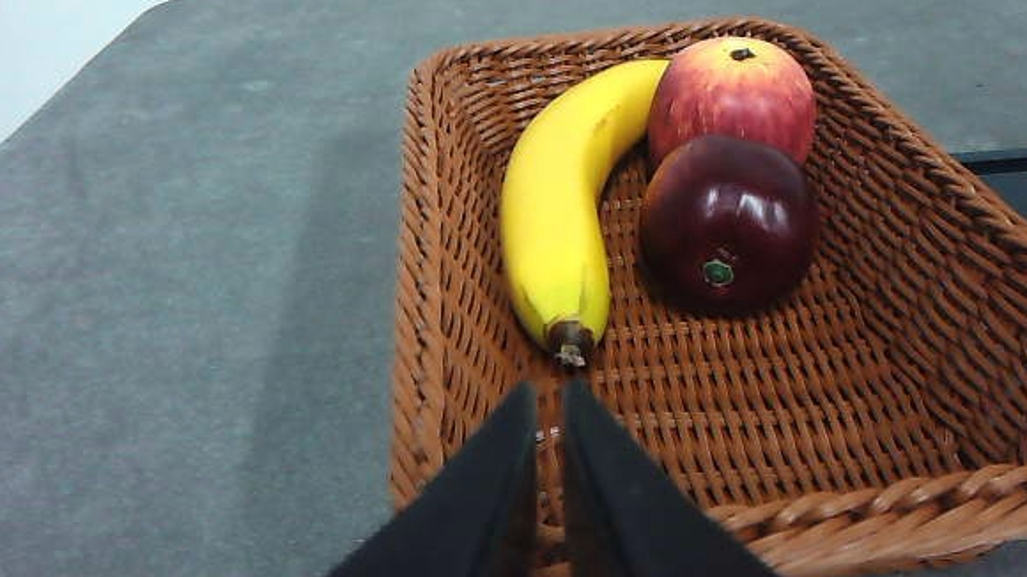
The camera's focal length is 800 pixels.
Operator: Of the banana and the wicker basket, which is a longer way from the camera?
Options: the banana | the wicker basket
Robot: the banana
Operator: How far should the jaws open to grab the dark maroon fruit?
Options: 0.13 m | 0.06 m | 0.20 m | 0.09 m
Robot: 0.06 m
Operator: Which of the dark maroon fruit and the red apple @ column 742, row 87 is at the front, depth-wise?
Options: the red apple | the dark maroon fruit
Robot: the dark maroon fruit
